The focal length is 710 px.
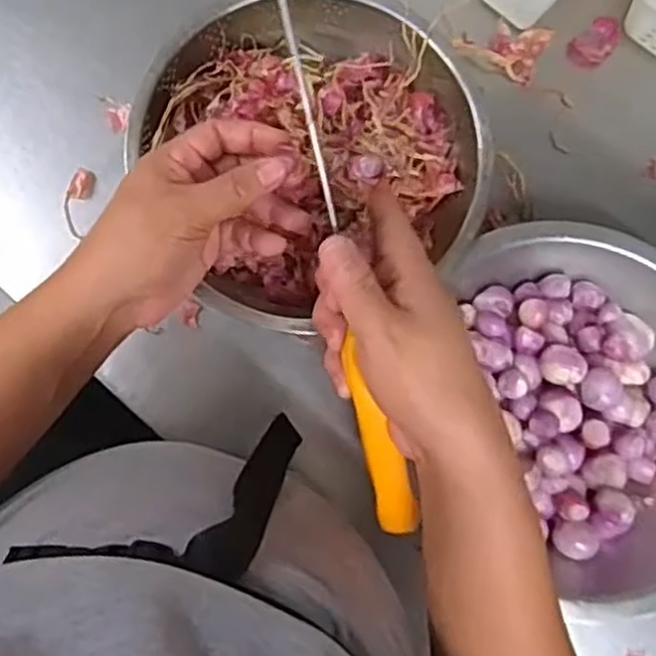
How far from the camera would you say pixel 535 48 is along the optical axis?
59.7 centimetres

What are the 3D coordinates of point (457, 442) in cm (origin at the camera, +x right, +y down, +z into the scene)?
(5.9, 5.1, 36.3)

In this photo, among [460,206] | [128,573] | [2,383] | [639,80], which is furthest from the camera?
[639,80]

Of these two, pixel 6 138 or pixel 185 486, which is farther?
pixel 6 138

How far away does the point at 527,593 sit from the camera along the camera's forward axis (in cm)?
37.9

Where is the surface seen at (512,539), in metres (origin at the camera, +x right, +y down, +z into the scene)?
(0.084, 0.096, 0.372)

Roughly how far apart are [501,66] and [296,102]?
0.199m

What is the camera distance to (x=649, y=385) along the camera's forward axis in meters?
0.568

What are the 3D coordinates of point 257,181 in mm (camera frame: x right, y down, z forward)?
(-38, -80, 379)

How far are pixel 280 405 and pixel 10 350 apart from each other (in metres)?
0.250

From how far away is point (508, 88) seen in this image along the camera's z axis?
612 mm

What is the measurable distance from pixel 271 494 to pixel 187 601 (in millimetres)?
116

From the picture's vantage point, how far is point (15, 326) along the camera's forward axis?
36.2 centimetres

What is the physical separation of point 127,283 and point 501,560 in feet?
0.749

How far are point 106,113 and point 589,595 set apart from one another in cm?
50.1

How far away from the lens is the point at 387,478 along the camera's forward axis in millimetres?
426

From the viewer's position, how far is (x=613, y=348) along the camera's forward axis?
537 mm

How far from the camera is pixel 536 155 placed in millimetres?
624

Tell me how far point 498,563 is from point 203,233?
21.7 centimetres

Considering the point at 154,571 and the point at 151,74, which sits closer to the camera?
the point at 154,571

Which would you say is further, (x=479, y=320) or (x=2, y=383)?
(x=479, y=320)

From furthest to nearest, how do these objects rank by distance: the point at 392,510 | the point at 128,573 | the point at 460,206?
the point at 460,206 → the point at 392,510 → the point at 128,573

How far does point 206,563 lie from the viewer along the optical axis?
1.037ft
